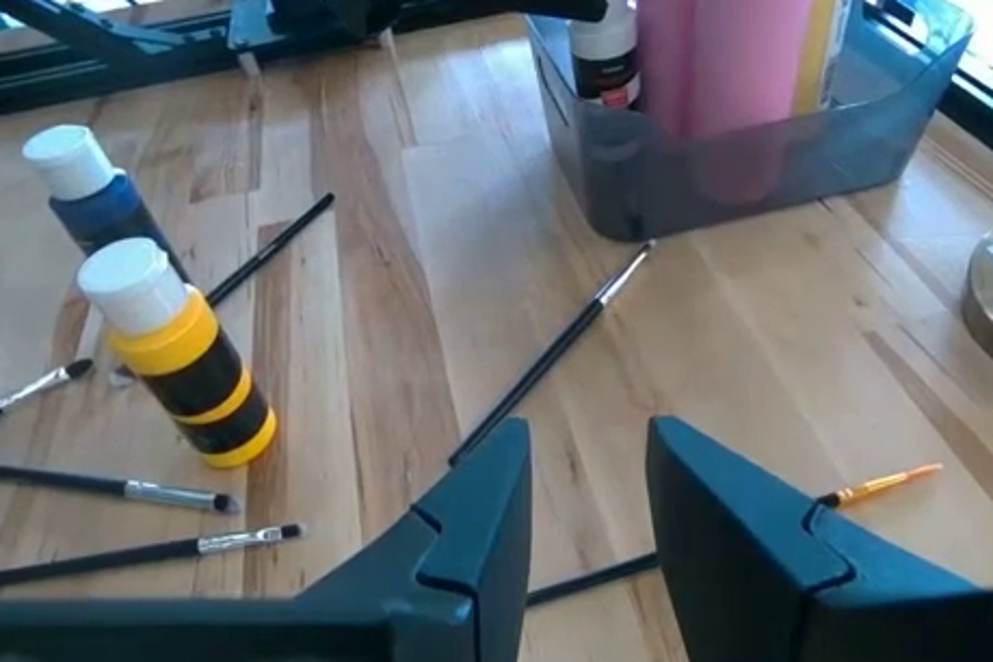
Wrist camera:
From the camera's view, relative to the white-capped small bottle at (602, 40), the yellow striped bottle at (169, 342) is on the left.
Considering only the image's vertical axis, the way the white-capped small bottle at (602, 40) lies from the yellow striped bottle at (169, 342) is up.
